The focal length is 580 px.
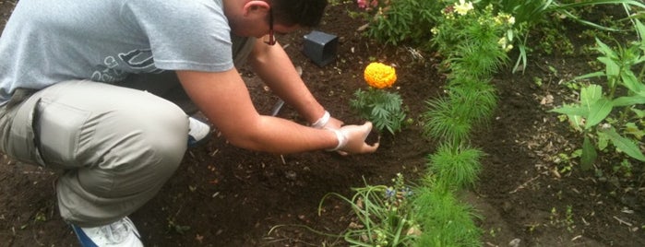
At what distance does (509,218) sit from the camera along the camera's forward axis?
7.46 ft

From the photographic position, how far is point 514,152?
250 centimetres

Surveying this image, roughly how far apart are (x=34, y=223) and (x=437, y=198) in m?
1.53

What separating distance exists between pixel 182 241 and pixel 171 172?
0.40 metres

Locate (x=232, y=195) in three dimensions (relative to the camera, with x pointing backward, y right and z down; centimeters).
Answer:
(-235, -36, 29)

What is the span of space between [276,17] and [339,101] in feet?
3.54

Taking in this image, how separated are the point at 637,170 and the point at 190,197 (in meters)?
1.86

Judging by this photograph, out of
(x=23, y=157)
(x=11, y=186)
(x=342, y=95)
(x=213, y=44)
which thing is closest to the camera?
(x=213, y=44)

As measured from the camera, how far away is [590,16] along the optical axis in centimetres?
318

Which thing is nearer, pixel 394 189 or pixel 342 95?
pixel 394 189

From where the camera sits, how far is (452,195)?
212cm

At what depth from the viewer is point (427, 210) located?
207 centimetres

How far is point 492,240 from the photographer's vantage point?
7.23 ft

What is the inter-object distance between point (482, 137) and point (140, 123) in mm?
1493

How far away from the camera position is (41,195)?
232 centimetres

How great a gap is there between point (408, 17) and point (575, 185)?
3.57 ft

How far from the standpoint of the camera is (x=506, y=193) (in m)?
2.36

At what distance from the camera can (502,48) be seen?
2324 mm

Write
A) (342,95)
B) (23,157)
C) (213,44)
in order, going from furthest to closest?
(342,95)
(23,157)
(213,44)

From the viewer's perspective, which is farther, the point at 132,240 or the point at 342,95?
the point at 342,95

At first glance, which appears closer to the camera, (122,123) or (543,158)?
(122,123)

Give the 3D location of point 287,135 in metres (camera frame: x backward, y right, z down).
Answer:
(-1.94, -0.12, 0.04)

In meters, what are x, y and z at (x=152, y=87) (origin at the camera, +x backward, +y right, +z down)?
(-2.12, -0.63, -0.13)
